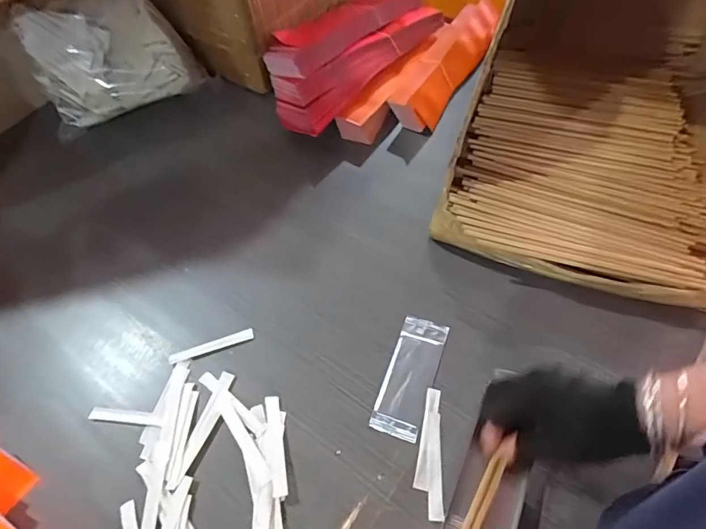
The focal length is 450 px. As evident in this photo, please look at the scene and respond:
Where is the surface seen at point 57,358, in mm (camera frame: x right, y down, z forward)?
(-326, 104, 499)

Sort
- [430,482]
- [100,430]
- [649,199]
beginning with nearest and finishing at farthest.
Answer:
[430,482], [100,430], [649,199]

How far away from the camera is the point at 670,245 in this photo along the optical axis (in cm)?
46.8

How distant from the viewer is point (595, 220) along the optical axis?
48.6 cm

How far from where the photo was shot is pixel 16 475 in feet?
1.40

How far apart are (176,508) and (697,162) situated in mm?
693

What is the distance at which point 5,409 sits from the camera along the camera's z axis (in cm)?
47.2

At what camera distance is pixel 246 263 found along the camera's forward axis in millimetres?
547

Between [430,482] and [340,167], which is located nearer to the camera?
[430,482]

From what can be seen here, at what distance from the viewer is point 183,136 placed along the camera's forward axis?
643mm

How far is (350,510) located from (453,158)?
37.4 centimetres

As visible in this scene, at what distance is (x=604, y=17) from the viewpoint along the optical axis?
610mm

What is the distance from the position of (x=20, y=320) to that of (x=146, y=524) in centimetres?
29.0

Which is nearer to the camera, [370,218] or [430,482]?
[430,482]

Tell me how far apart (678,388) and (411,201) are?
1.106ft

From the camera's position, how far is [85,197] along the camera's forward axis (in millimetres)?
631

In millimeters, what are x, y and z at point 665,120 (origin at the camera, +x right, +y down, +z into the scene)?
(399, -184, 577)

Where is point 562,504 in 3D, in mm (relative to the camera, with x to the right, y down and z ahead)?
(181, 207, 389)

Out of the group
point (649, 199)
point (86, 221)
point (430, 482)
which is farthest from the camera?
point (86, 221)

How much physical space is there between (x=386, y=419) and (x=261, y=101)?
536 mm

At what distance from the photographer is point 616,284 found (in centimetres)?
45.8

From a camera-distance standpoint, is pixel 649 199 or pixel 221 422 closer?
pixel 221 422

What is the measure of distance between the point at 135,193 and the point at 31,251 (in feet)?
0.48
